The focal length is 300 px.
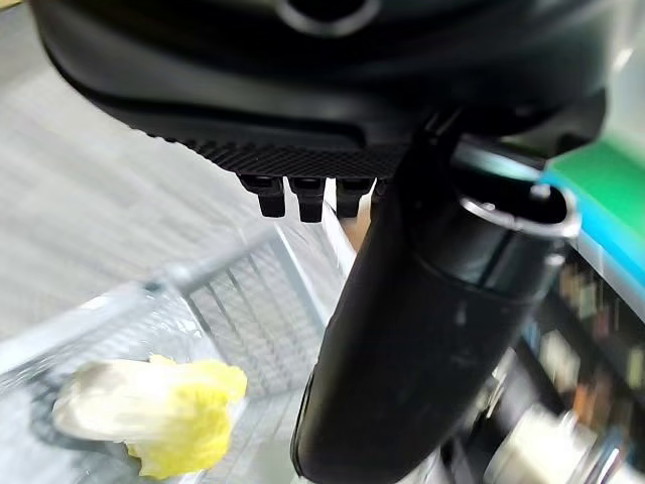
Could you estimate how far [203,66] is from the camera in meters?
0.05

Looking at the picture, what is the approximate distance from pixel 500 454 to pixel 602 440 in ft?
0.24

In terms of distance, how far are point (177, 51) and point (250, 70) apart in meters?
0.01

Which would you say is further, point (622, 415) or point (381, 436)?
point (622, 415)

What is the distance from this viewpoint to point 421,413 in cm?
7.8

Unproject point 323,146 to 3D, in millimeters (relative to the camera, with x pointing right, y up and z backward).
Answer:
(-3, 23, -66)

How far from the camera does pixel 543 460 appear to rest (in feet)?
0.69

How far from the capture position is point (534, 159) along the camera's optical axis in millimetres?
56

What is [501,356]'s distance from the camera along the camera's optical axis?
0.07 metres

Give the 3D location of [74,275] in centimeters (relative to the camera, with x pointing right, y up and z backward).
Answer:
(-55.3, -4.3, -64.0)

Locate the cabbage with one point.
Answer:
(161,413)

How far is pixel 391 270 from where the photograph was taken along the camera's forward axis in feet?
0.21

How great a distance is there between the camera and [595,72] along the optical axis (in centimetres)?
4.6

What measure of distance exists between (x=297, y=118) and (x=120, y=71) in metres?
0.03

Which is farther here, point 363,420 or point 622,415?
point 622,415

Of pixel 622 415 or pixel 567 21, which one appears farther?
pixel 622 415

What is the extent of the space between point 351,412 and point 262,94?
0.264 ft

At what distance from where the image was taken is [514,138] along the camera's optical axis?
5.3 cm
